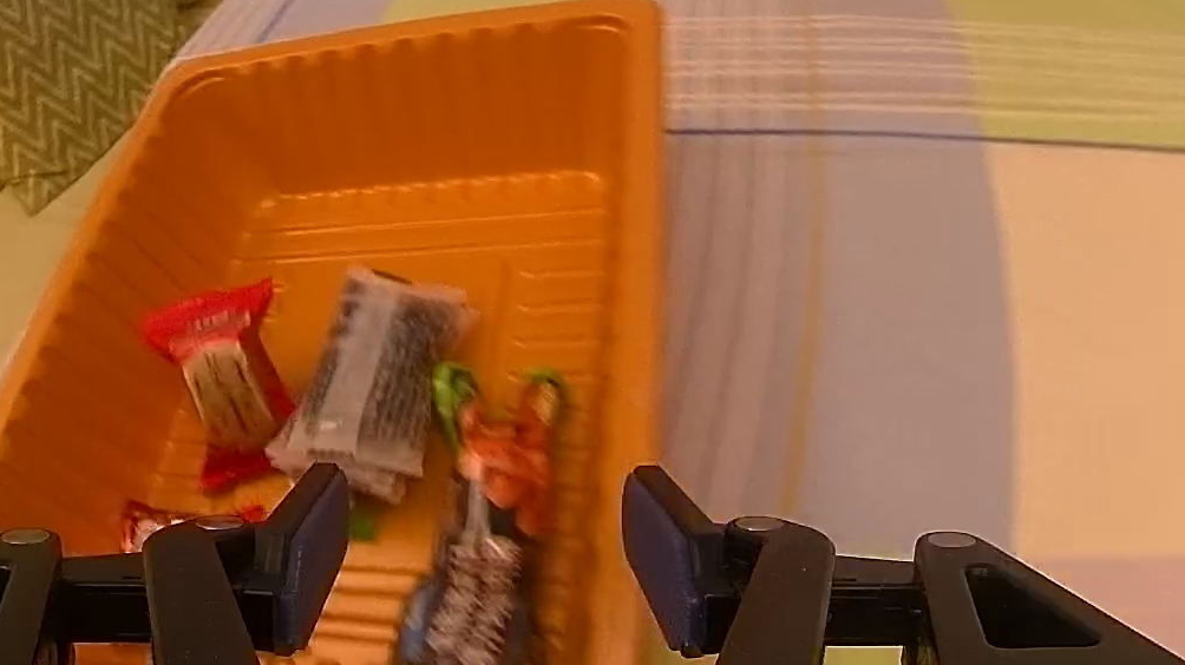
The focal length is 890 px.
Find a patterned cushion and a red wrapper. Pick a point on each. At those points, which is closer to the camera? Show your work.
Patterned cushion: pixel (31, 24), depth ≈ 101.1 cm
Red wrapper: pixel (208, 333), depth ≈ 28.4 cm
Depths: 28.4 < 101.1
Closer to the camera: red wrapper
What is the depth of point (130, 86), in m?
1.128
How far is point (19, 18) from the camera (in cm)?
99.7
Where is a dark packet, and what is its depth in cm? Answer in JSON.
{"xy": [471, 631], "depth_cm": 22.1}
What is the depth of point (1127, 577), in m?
0.192
